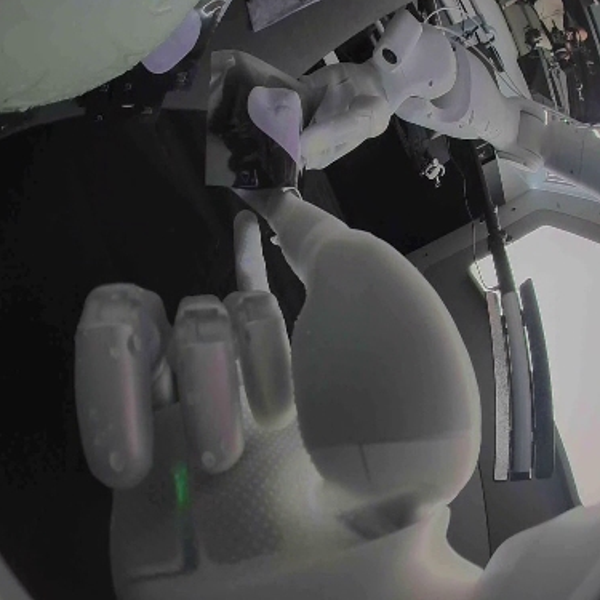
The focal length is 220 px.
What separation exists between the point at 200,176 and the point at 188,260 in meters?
0.31

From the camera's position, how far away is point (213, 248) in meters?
0.76

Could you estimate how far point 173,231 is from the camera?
610 millimetres

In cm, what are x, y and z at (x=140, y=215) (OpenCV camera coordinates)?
(-47.1, -19.1, 50.6)

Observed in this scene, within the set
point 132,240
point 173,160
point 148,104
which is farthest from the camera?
point 173,160

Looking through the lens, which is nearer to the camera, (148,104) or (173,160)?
(148,104)

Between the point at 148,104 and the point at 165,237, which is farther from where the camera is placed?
the point at 165,237

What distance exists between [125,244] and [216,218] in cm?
39.7

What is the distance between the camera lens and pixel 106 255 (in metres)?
0.40

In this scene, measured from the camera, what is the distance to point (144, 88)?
18.6 cm

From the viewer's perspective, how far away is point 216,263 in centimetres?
75.8

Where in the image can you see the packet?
[252,133]

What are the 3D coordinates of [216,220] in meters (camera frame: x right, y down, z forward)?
(-0.334, -0.253, 0.798)

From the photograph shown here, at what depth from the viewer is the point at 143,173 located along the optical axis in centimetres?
52.4

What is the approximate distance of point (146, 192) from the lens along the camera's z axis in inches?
20.90

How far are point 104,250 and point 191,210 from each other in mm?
346

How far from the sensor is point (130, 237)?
1.553 ft

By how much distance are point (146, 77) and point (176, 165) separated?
22.56 inches
